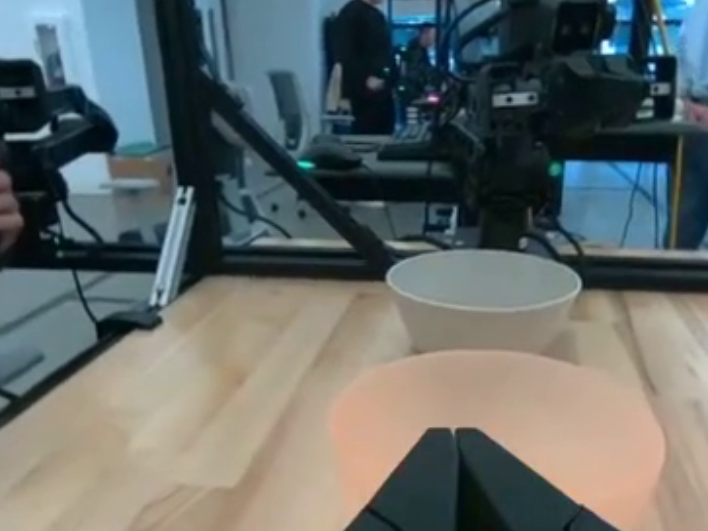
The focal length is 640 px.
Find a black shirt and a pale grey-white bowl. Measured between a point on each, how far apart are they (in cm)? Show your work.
Black shirt: at (363, 43), depth ≈ 394.8 cm
Pale grey-white bowl: at (472, 284), depth ≈ 60.3 cm
Difference across the image ≈ 184.5 cm
Depth difference = 394.8 − 60.3 = 334.5 cm
Straight-line distance = √(difference across the image² + depth difference²) = √(184.5² + 334.5²) = 382.0 cm
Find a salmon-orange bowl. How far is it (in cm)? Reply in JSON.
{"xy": [564, 416], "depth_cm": 37.3}
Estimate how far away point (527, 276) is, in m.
0.590
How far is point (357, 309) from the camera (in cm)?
66.9
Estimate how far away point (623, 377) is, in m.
0.512
